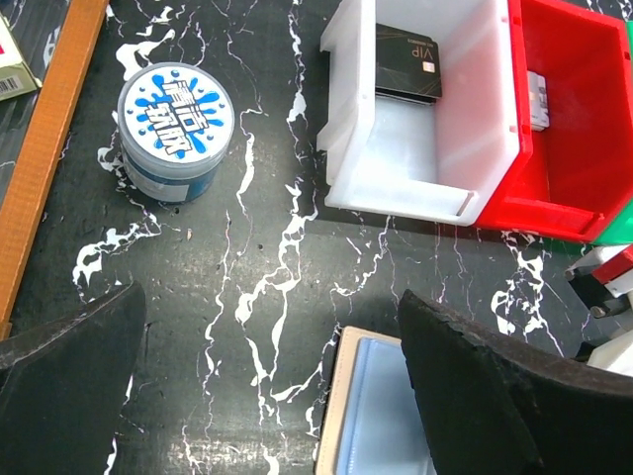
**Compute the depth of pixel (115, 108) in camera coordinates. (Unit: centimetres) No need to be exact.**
around 29cm

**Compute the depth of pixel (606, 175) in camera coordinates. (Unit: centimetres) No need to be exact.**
around 37cm

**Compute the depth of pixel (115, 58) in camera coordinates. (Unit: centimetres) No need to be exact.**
around 29cm

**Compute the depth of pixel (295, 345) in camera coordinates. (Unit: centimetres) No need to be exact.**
around 30cm

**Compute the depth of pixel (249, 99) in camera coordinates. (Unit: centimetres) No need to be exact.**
around 33cm

